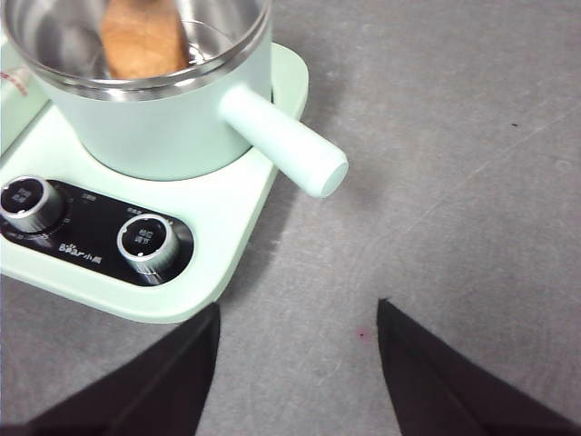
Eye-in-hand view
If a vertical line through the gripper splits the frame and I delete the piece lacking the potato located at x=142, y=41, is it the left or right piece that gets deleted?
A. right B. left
A.
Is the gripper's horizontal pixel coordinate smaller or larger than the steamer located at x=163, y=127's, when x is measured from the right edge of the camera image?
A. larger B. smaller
B.
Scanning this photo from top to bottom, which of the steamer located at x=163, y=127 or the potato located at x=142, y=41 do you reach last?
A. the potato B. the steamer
B.
